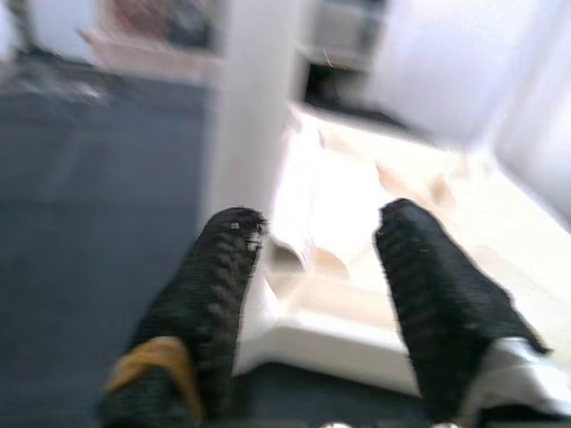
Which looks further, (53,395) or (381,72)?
(381,72)

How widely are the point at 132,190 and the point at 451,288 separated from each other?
31.3cm

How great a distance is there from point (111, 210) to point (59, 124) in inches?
7.70

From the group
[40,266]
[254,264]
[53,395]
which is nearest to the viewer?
[254,264]

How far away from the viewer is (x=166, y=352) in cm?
6.7

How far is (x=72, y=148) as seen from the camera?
1.218 ft

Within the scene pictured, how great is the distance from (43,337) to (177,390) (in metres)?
0.165

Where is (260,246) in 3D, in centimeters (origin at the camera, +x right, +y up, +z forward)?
(-0.7, -0.9, 9.2)

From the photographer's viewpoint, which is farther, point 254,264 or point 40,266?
point 40,266

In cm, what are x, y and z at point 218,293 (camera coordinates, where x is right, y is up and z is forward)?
(-1.3, -1.5, 6.8)

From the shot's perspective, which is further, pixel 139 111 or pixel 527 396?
pixel 139 111

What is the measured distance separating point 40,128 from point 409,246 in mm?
443

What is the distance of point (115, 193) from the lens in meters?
0.317

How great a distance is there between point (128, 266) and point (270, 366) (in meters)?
0.119

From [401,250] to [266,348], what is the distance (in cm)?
13.8

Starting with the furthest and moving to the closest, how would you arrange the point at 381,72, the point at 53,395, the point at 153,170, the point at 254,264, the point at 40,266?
the point at 381,72, the point at 153,170, the point at 40,266, the point at 53,395, the point at 254,264

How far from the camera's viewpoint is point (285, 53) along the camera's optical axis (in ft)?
0.444

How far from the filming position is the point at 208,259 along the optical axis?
0.243ft

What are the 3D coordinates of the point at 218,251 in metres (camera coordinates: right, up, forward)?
(-0.014, -0.008, 0.076)

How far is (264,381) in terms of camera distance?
7.36 inches

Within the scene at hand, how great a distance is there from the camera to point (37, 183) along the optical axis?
307 mm

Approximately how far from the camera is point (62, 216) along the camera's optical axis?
276 millimetres

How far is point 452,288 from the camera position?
0.211ft
